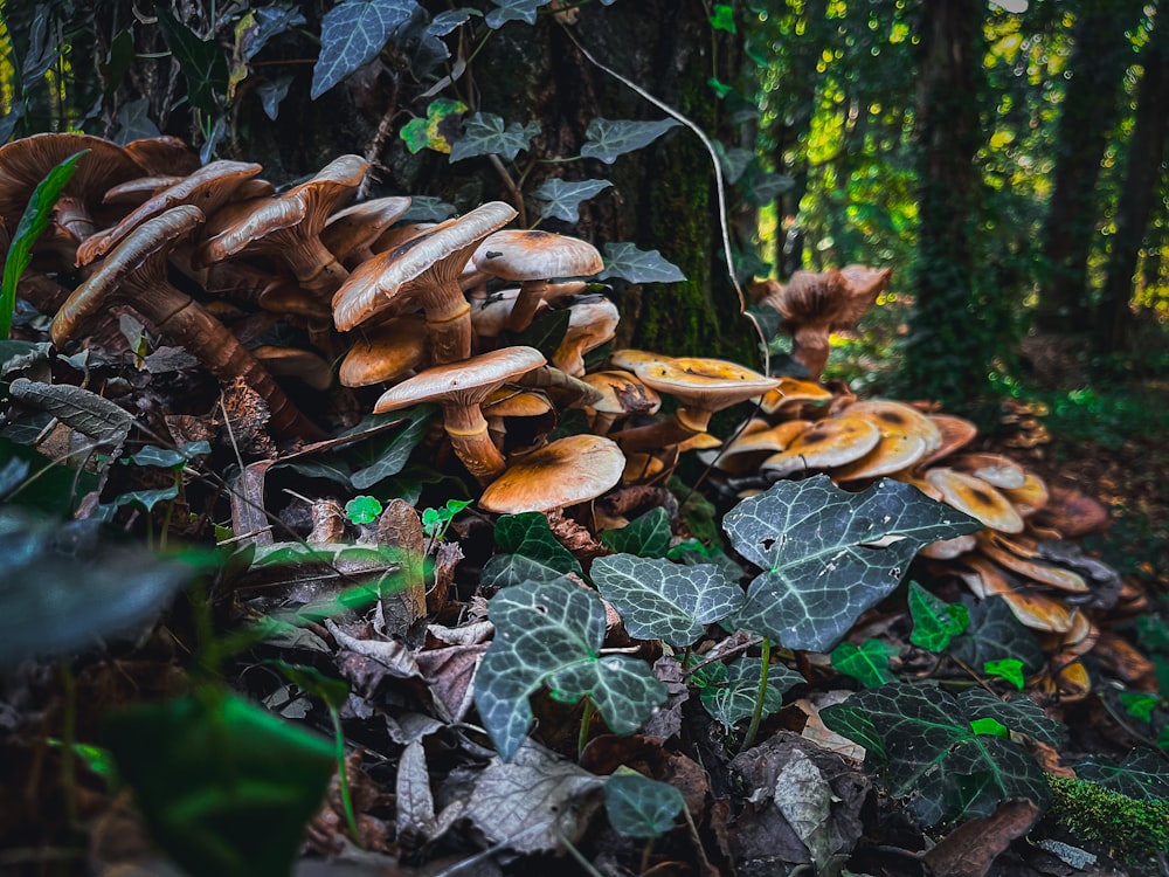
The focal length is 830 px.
In camera coordinates, the tan mushroom cap at (175, 194) has a depth of 24.9 cm.
Seen from the camera, the point at (514, 513) lies at a depth of 26.1 cm.
The range from the camera to the mushroom stem at (472, 441) is 27.6 cm.
The z-distance from the camera to the ivy leaf at (830, 554) is 22.0 cm.
As for the point at (521, 213) and the mushroom at (173, 312), the farther away is the point at (521, 213).
In this photo, of the point at (566, 88) and the brown mushroom cap at (424, 278), the one closer to the camera is the brown mushroom cap at (424, 278).
The point at (672, 612) sits 22.2 cm from the camera.
